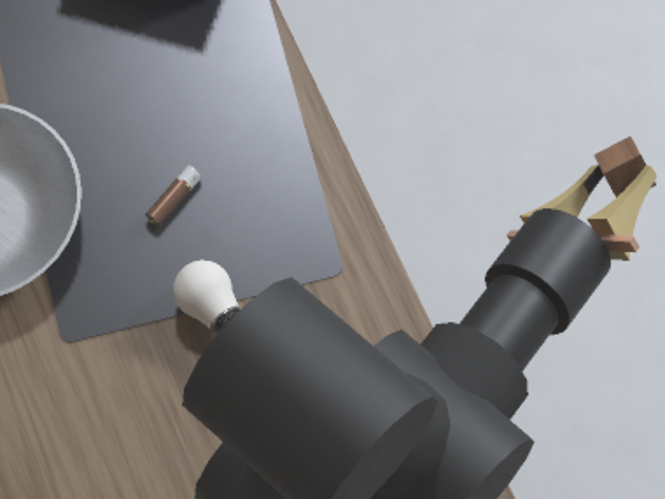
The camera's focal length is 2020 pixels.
Along the viewing direction, how far away is the cube at (620, 165)?
(A) 1.36 meters
(B) 0.62 meters
Answer: A
checking depth order, the spot at (391, 373) or the spot at (538, 2) nearer the camera?
(A) the spot at (538, 2)
(B) the spot at (391, 373)
Answer: B
Is the spot at (506, 470) more than 0.54 meters from where the picture was taken?
(A) Yes
(B) No
Answer: A
Verify: the spot at (275, 449) has smaller depth from the camera than the spot at (627, 270).
(A) No
(B) Yes
Answer: B
Quick one: depth of the spot at (14, 139)?
(A) 2.34 meters
(B) 1.53 meters
Answer: B
how far away is the cube at (620, 165) from the spot at (273, 475)
(A) 0.81 meters
(B) 0.39 meters
Answer: B
From the camera, how far is the spot at (273, 475)?
(A) 0.33 meters
(B) 1.10 meters
(C) 0.60 meters
(D) 2.00 meters
Answer: B
How far is the spot at (627, 270) away from the spot at (538, 2)?
(A) 1.76 meters
(B) 0.81 meters
(C) 0.37 meters
(D) 3.84 meters
Answer: C
